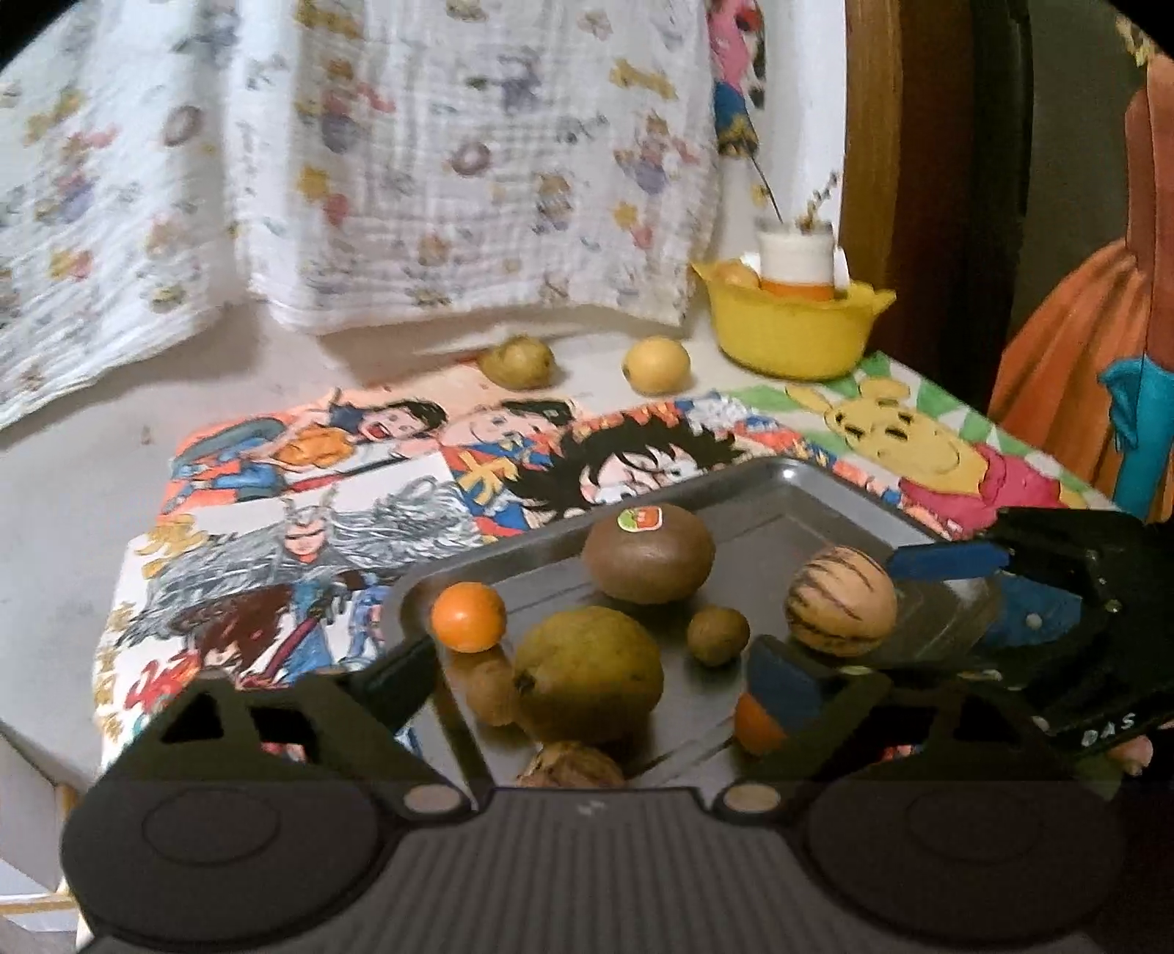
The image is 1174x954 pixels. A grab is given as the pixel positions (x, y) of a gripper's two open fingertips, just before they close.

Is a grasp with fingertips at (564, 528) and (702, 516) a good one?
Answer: No

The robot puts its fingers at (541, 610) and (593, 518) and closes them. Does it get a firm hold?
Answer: No

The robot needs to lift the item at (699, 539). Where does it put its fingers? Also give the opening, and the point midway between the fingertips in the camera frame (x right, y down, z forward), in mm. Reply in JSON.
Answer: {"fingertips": [[574, 549], [726, 580]], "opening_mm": 81, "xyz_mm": [29, 29, 276]}

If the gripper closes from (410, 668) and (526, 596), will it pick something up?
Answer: Yes

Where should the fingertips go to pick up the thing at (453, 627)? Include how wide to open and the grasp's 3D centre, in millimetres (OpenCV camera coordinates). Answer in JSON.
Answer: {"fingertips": [[415, 681], [519, 587]], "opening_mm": 76, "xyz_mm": [-59, 59, 252]}

